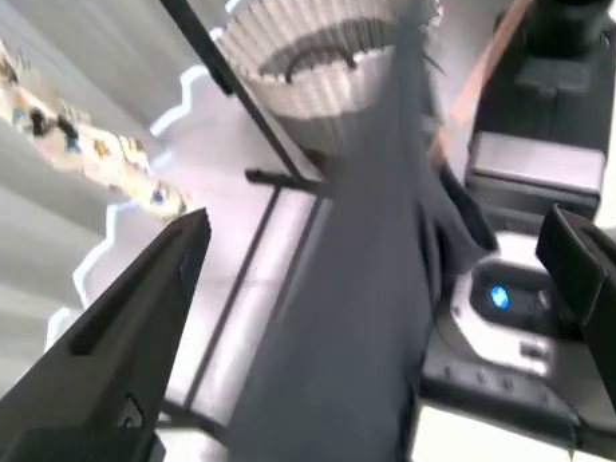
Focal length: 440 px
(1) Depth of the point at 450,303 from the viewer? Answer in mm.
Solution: Approximately 441 mm.
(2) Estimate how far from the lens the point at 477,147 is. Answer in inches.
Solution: Around 19.2 in.
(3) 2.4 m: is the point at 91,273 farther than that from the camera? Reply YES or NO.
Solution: NO.
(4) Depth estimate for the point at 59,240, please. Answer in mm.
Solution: 1377 mm or so.
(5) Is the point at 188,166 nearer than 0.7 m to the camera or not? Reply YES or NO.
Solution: NO.
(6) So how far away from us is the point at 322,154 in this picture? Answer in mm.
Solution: About 1180 mm.
